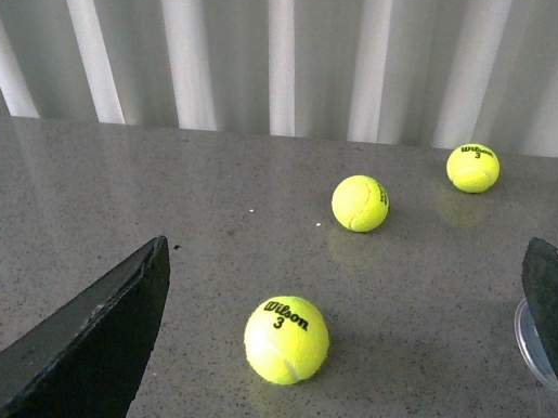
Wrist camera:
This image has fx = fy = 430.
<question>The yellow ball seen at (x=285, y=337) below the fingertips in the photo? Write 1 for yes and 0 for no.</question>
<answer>1.</answer>
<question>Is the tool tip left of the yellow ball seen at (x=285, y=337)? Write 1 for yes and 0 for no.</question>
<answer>0</answer>
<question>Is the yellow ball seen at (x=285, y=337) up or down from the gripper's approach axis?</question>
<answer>Down.</answer>
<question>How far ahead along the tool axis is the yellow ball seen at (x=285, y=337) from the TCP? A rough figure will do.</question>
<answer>About 5 inches.</answer>
